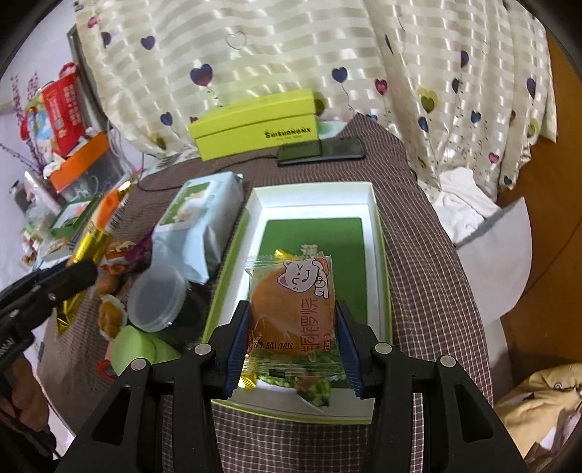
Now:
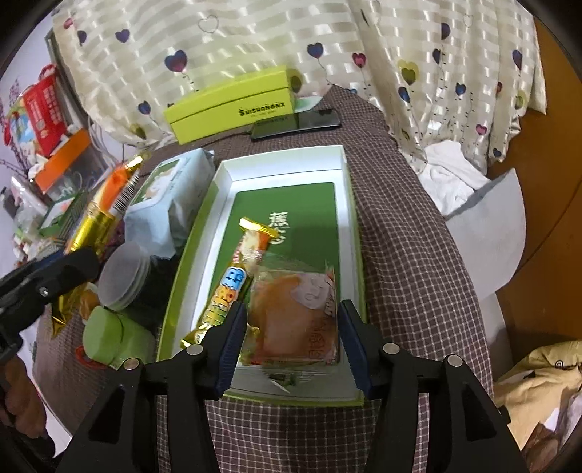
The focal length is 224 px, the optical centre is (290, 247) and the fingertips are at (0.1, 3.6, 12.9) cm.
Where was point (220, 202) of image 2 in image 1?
[252, 230]
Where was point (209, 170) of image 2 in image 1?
[239, 195]
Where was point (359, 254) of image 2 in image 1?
[385, 290]
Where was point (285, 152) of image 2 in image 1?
[317, 185]
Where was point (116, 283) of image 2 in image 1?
[150, 305]
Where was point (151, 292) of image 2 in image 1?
[186, 316]
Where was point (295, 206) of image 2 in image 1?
[325, 239]
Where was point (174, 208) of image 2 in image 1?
[208, 233]
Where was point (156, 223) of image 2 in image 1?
[190, 247]
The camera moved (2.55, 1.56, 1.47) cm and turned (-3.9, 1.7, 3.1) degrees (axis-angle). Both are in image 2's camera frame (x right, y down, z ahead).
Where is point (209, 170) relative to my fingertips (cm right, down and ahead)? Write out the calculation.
In image 1: (239, 195)
Lens distortion: too large to triangulate
Depth by eye ≈ 28.0 cm
Right of the camera ≈ -11.1 cm
Down from the camera ≈ -10.5 cm
Offset = (right, down, depth) - fingertips = (-11.1, -10.5, 28.0) - (0.1, 3.6, 12.9) = (-11.2, -14.1, 15.1) cm
Between the fingers? no
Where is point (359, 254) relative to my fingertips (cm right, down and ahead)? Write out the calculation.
In image 1: (385, 290)
Lens distortion: too large to triangulate
Depth by eye ≈ 14.9 cm
Right of the camera = (x - centre x) * depth / focal length = (359 - 290) * 14.9 / 224 = 4.6 cm
Down from the camera = (y - centre y) * depth / focal length = (254 - 247) * 14.9 / 224 = 0.5 cm
Offset = (right, down, depth) - fingertips = (4.6, 0.5, 14.9) - (0.1, 3.6, 12.9) = (4.5, -3.1, 2.0) cm
Between the fingers? no
